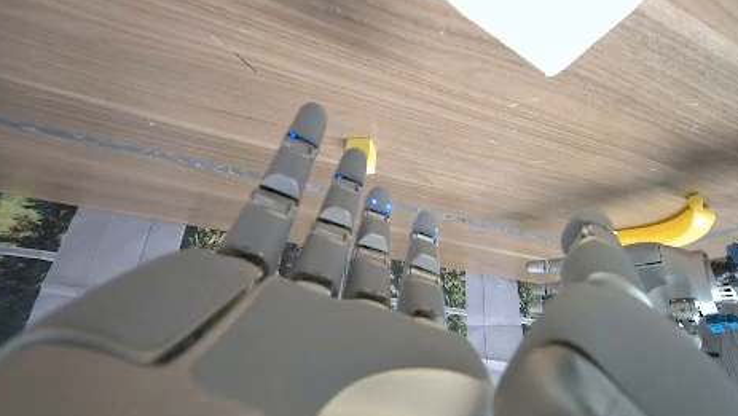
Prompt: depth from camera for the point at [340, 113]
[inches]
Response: It's about 13.3 inches away.

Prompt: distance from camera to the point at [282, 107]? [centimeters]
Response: Its depth is about 34.4 centimeters.

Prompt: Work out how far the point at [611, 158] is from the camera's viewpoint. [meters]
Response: Approximately 0.346 meters.

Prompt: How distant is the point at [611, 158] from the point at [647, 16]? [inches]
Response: They're about 6.9 inches apart.

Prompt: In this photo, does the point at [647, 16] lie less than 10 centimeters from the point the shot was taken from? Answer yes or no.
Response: No

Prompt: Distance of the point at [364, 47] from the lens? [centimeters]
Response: It's about 26.4 centimeters away.

